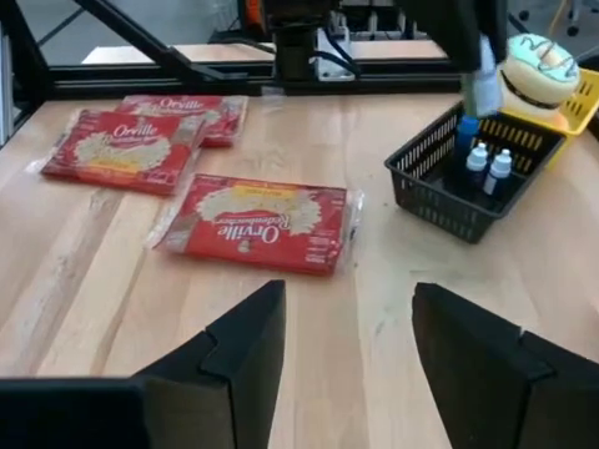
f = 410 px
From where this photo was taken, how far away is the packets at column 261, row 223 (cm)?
36
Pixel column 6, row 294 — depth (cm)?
34
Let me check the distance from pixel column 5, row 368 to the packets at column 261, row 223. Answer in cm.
22
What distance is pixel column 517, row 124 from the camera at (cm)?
41
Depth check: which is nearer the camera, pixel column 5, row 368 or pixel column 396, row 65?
pixel column 5, row 368
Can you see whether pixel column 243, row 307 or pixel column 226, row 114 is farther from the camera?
pixel column 226, row 114
